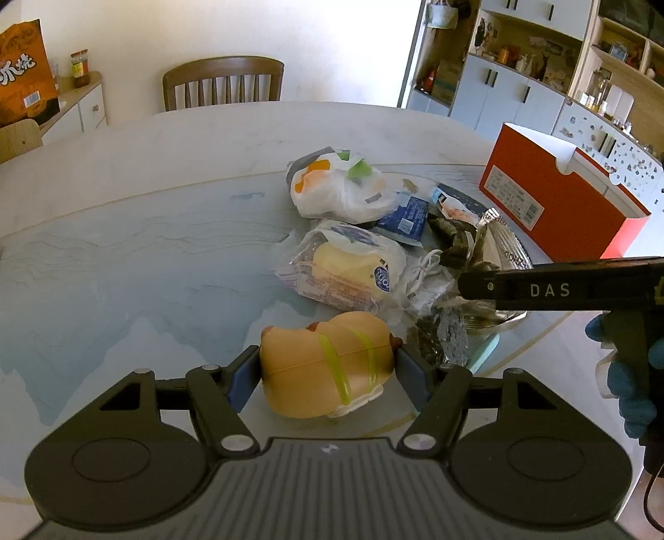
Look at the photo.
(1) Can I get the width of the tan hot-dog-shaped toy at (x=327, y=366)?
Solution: 2.3 inches.
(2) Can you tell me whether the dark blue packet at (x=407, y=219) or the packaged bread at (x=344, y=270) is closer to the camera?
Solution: The packaged bread.
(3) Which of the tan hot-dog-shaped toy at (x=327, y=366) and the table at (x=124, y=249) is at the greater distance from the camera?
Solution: The table.
